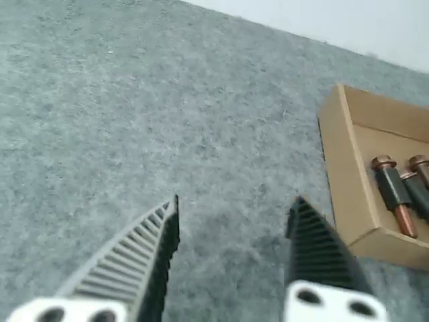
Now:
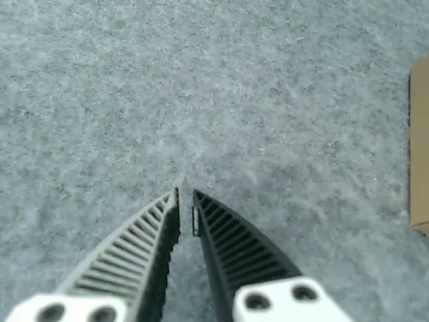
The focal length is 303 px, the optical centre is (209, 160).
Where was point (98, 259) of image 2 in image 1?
on the gripper
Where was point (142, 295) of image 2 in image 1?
on the gripper
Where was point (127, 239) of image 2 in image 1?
on the gripper
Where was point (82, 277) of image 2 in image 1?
on the gripper
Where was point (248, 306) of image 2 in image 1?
on the gripper
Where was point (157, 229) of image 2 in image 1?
on the gripper
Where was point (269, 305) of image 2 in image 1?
on the gripper
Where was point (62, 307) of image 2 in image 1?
on the gripper
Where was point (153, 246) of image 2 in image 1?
on the gripper
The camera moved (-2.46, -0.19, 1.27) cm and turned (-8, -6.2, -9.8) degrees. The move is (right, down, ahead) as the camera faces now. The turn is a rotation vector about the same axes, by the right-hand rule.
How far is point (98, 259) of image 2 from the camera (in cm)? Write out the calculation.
In image 1: it moves with the camera, so can't triangulate
Depth ≈ 9.2 cm
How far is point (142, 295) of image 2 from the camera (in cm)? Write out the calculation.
In image 1: it moves with the camera, so can't triangulate
Depth ≈ 8.0 cm
